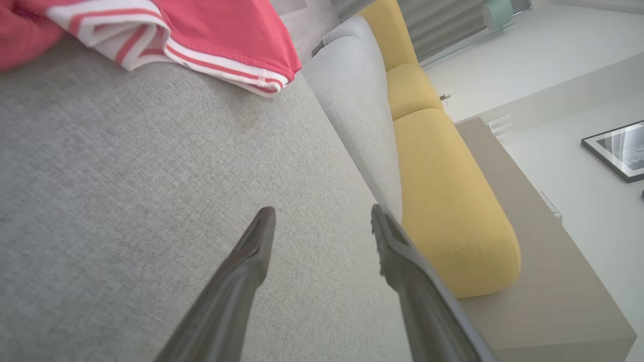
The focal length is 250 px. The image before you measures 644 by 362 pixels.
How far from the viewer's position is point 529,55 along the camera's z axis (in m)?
2.05

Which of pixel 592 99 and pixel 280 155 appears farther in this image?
pixel 592 99

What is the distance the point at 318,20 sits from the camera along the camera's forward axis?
2141 mm

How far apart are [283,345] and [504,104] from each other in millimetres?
2181

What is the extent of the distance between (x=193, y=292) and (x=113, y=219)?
2.18 inches

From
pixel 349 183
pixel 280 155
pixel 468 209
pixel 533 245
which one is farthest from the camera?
pixel 533 245

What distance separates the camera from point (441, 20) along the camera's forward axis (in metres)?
3.05

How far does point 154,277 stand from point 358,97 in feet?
2.50

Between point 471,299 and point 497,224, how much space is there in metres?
0.34

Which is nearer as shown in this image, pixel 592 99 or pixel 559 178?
pixel 559 178

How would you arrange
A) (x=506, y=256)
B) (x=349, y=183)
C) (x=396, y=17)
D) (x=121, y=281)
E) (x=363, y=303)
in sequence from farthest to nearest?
1. (x=396, y=17)
2. (x=506, y=256)
3. (x=349, y=183)
4. (x=363, y=303)
5. (x=121, y=281)

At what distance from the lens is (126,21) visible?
104 millimetres

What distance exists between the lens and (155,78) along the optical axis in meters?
0.15

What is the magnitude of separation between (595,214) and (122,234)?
71.67 inches

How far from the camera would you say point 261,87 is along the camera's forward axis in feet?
0.66

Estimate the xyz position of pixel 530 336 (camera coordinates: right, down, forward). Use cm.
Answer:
(68.6, 47.7, 77.2)

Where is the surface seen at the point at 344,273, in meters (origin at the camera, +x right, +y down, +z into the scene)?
(0.026, 0.092, 0.275)

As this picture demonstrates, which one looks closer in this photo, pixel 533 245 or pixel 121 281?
pixel 121 281

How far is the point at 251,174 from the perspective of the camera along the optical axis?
0.639 ft

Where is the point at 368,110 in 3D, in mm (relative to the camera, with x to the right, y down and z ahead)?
(155, -271, 813)

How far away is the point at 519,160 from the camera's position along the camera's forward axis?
5.430ft

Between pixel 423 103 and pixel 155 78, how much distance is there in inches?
70.94

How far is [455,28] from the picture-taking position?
3079mm
